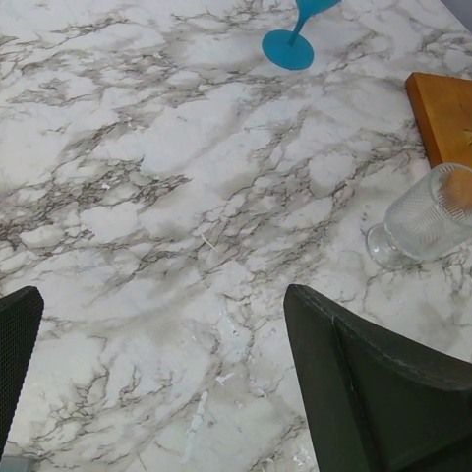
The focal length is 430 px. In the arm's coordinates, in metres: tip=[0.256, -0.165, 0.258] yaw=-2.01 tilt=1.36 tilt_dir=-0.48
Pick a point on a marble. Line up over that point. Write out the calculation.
Marble: pixel (183, 174)
Spot straight below the gripper: (128, 394)
Error right in the image ≈ 0.049 m
Error up in the image ≈ 0.228 m
Image right, in the arm's axes = (cos(yaw), sin(yaw)) = (cos(-2.01), sin(-2.01)) = (-0.425, -0.905)
Image up, in the arm's axes = (-sin(yaw), cos(yaw)) = (0.905, -0.425)
Move = error right × image right + error up × image up = 0.049 × (-0.425, -0.905) + 0.228 × (0.905, -0.425) = (0.186, -0.141) m
Goal = tip + move = (0.256, -0.165) + (0.186, -0.141) = (0.442, -0.306) m
Length of the move = √(0.186² + (-0.141)²) = 0.233 m
Already lined up (within 0.02 m)? 0.233 ≥ 0.02, so no
